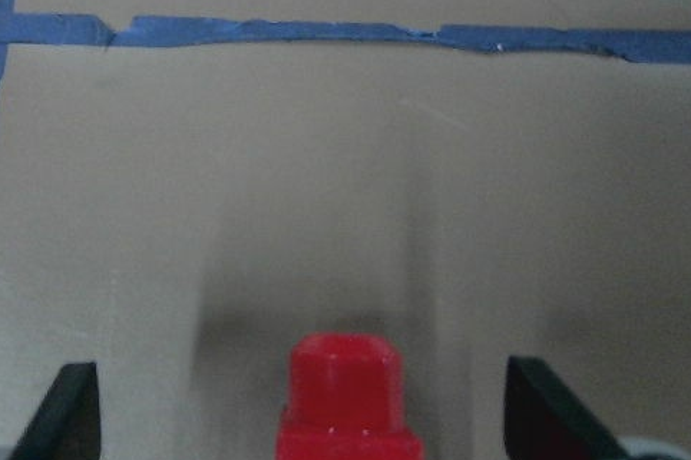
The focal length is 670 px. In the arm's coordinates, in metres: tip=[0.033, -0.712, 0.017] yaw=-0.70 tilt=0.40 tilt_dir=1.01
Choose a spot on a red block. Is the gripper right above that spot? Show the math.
Red block: pixel (343, 429)
Spot straight below the gripper: (298, 374)
Error right in the picture ≈ 0.009 m
Error up in the picture ≈ -0.011 m
Picture right, in the arm's axes = (cos(yaw), sin(yaw)) = (cos(-0.70), sin(-0.70)) = (0.765, -0.644)
Picture up, in the arm's axes = (-sin(yaw), cos(yaw)) = (0.644, 0.765)
Move = error right · picture right + error up · picture up = 0.009 · (0.765, -0.644) + (-0.011) · (0.644, 0.765) = (0.000, -0.014) m
New position = tip + move = (0.033, -0.712) + (0.000, -0.014) = (0.033, -0.726) m
Distance to move = √(0.000² + (-0.014)²) = 0.014 m
Lined up (within 0.02 m)? 0.014 < 0.02, so yes
